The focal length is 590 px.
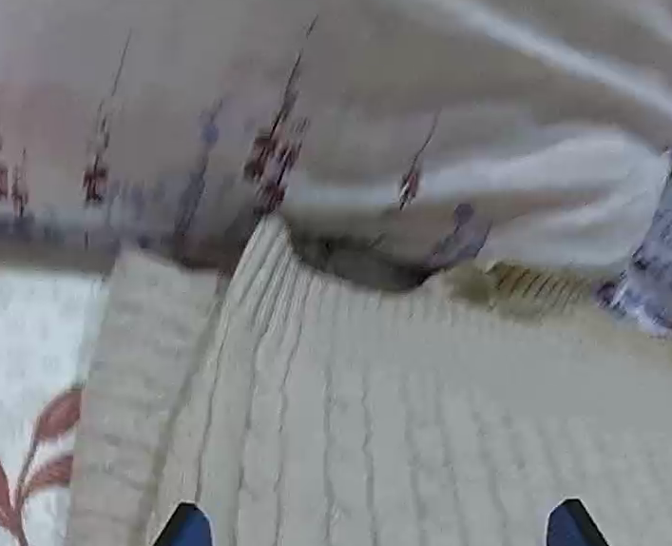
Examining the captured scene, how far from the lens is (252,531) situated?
5.67 inches

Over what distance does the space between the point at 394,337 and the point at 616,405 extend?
4.51 inches

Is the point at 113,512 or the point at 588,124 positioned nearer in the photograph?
the point at 113,512

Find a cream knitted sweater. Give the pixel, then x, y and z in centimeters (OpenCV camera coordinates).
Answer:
(384, 508), at (1.4, 7.0, 16.5)

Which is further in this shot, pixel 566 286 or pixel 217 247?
pixel 566 286

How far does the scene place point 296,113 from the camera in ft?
0.67

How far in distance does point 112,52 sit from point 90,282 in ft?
0.31

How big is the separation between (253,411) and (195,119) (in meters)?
0.10

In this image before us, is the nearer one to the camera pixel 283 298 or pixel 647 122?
pixel 283 298

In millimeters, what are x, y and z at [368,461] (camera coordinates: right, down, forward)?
(10, 60, 179)

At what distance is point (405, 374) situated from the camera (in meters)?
0.22

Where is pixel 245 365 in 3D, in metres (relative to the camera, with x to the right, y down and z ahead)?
(-0.029, 0.030, 0.187)

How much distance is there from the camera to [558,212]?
0.26 meters

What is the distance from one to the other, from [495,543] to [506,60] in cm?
17.6

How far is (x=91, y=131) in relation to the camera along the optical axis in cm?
19.0

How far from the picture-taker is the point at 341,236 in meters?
0.25

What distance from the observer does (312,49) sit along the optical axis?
0.19 m

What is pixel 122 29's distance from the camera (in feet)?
0.56
